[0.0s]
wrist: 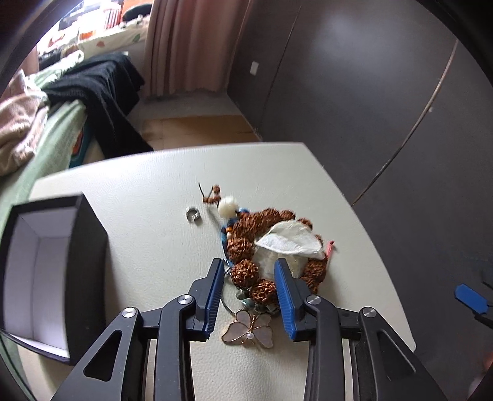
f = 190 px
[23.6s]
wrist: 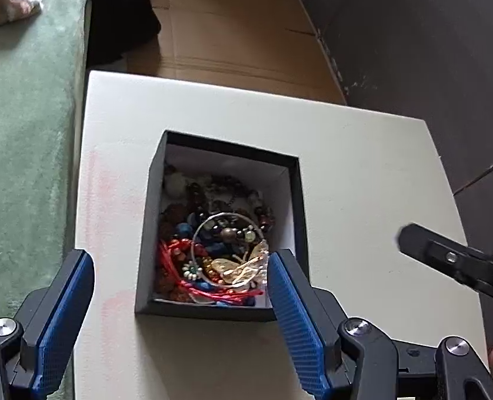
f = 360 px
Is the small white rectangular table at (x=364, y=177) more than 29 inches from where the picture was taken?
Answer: no
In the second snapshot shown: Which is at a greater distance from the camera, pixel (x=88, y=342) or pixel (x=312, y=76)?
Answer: pixel (x=312, y=76)
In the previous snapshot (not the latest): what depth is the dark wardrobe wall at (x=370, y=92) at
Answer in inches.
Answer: 15.9
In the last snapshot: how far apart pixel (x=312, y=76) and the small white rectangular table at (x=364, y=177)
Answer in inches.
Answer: 32.7
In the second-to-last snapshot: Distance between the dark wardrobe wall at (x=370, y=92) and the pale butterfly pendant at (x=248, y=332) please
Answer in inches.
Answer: 25.9
